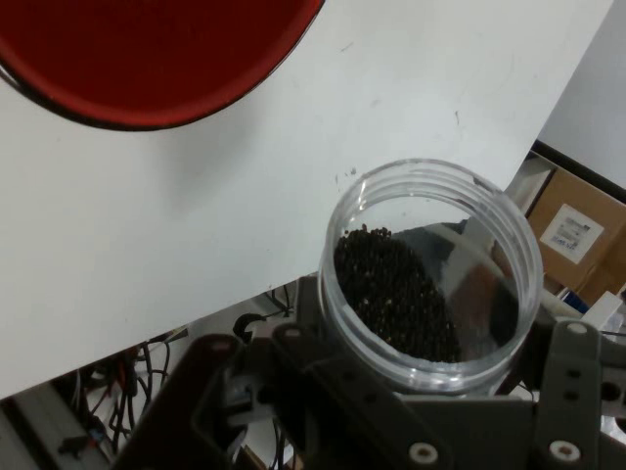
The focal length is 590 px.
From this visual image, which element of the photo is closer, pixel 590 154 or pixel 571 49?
pixel 571 49

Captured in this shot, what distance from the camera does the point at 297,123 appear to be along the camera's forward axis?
38.4cm

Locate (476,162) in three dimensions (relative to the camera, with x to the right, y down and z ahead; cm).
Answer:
(18.1, -8.1, 66.1)

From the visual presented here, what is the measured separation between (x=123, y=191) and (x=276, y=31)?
0.406ft

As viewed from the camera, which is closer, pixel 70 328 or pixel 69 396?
pixel 70 328

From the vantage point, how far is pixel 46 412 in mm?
609

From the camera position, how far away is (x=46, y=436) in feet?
1.935

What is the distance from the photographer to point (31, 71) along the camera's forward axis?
0.582ft

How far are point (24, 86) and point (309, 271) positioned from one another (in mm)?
360

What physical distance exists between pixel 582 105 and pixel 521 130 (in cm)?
46.6

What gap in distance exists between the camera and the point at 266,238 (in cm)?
43.6

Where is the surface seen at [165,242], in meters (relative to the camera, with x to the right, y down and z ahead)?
(-0.090, 0.005, 0.358)

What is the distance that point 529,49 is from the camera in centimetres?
58.3

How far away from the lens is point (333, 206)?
0.483 metres

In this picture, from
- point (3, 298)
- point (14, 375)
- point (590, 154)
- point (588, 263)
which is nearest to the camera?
point (3, 298)

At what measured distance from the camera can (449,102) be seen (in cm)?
52.3

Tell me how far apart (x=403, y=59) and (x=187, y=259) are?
0.690 ft

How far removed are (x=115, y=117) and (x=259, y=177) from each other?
0.186 metres

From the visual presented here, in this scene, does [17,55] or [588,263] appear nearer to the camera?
[17,55]

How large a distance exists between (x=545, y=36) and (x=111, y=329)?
490 millimetres

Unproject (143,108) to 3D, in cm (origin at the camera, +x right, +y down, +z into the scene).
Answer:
(-6.2, -4.6, 21.5)

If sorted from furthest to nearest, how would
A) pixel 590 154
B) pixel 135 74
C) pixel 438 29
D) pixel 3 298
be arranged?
1. pixel 590 154
2. pixel 438 29
3. pixel 3 298
4. pixel 135 74

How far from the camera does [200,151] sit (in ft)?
1.096
